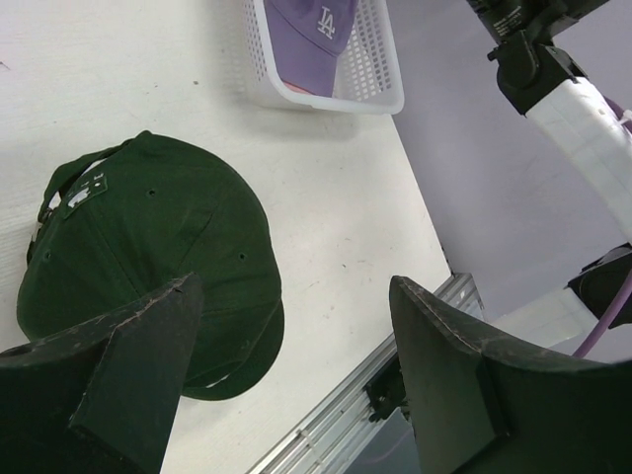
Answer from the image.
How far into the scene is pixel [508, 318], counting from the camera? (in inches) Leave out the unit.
19.9
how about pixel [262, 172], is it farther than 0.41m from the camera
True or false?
True.
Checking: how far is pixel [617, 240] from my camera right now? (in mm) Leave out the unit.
638
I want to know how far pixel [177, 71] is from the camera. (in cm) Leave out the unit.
50.8
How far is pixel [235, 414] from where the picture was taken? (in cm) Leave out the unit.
48.9
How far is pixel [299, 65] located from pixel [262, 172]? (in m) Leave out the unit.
0.168
